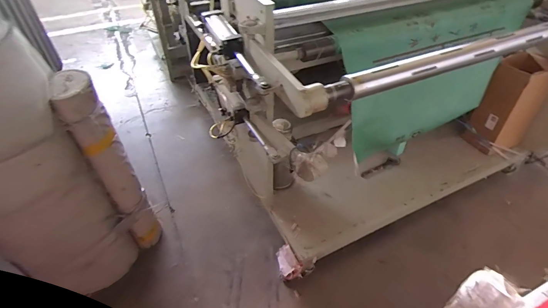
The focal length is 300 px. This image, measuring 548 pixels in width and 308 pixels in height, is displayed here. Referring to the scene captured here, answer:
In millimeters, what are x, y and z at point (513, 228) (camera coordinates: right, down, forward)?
(1269, 398, 1603)

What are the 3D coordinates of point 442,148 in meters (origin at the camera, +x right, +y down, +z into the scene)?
(0.983, -0.035, 1.758)

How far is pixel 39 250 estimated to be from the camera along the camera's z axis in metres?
1.070

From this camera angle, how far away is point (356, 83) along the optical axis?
0.838 m

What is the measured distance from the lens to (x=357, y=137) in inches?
52.35

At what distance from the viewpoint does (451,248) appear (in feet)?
5.567

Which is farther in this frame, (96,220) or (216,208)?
(216,208)

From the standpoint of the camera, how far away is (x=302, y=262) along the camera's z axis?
136.5 centimetres

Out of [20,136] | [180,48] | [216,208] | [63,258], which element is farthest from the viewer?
[180,48]

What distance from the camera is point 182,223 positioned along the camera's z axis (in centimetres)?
177.9

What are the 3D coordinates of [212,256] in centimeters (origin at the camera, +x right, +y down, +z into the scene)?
(-31.2, 51.8, 152.3)

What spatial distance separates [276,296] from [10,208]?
1080 mm

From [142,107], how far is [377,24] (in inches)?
70.70

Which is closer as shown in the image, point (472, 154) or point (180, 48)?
point (472, 154)

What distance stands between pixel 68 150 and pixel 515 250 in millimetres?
2074

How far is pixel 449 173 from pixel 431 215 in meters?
0.272

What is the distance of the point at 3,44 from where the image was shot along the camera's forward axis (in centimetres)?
78.0

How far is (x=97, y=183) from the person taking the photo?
1.155 metres

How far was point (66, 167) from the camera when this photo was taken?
3.300ft

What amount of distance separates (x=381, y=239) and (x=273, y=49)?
131.2 cm

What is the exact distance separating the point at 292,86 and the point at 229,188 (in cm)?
112.2

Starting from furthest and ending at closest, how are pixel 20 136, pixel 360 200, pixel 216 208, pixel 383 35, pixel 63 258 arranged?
pixel 216 208, pixel 360 200, pixel 383 35, pixel 63 258, pixel 20 136

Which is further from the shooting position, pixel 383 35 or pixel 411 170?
pixel 411 170
